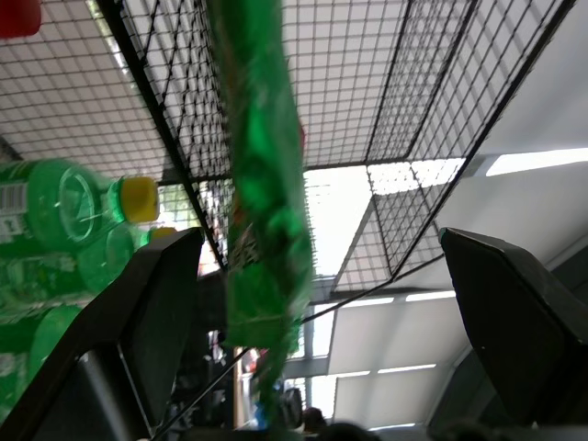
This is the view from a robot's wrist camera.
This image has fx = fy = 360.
**Question:** Need to know the nearer one: pixel [115, 253] or pixel [20, 387].
**Answer:** pixel [20, 387]

**Question:** Straight-line distance, pixel [46, 216] to pixel [99, 267] (centimetres)?
**Answer:** 4.4 centimeters

**Question:** Checking: how far is pixel [106, 232] from my camera right now (centimetres)?
**Answer:** 21.8 centimeters

**Question:** How much is the distance from pixel [181, 241] to pixel [20, 387] (centimetres)?
**Answer:** 17.1 centimeters

